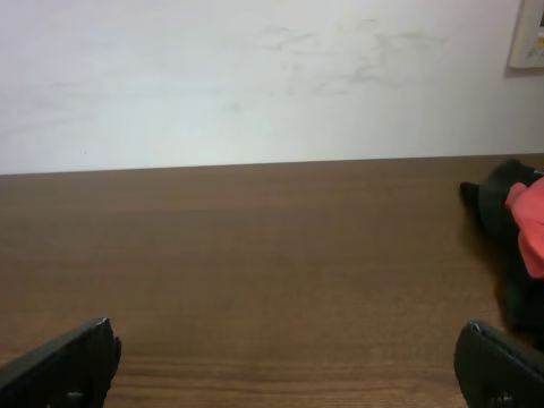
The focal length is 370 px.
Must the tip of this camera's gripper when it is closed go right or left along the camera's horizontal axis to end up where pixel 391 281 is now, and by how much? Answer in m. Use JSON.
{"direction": "right", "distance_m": 0.116}

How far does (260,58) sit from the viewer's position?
55.1cm

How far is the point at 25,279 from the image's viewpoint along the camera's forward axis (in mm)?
403

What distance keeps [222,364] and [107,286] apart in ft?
0.54

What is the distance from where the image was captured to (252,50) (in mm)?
546

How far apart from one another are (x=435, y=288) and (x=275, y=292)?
15.4 cm

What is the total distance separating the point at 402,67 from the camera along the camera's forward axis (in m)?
0.55

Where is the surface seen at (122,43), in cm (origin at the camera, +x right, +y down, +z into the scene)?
(-22.0, -23.7, 54.8)

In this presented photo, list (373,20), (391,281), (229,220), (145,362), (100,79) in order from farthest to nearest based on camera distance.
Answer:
1. (100,79)
2. (373,20)
3. (229,220)
4. (391,281)
5. (145,362)

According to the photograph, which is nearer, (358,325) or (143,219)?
(358,325)

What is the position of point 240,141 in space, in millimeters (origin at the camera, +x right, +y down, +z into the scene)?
(-51, -105, 618)

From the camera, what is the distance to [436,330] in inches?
12.01

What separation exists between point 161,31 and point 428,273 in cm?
48.5

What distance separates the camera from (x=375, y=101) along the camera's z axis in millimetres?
577

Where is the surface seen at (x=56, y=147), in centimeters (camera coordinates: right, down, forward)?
(-36.5, -9.5, 63.3)

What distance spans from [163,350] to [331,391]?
140mm

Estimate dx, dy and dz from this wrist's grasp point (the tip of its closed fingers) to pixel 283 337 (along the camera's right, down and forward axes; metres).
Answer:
(0.007, 0.078, 0.216)

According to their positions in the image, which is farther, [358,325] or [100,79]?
[100,79]

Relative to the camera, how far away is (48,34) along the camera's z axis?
54.5 centimetres

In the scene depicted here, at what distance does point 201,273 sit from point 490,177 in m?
0.43

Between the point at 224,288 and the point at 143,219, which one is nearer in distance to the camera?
the point at 224,288

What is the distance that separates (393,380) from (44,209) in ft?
1.69

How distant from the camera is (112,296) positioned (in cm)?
36.9

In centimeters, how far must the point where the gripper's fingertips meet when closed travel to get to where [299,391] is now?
20.0

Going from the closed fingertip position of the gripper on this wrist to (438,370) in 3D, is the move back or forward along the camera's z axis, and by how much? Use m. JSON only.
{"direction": "forward", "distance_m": 0.179}

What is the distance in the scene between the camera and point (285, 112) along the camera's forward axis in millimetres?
591

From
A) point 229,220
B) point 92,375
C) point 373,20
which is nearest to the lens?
point 92,375
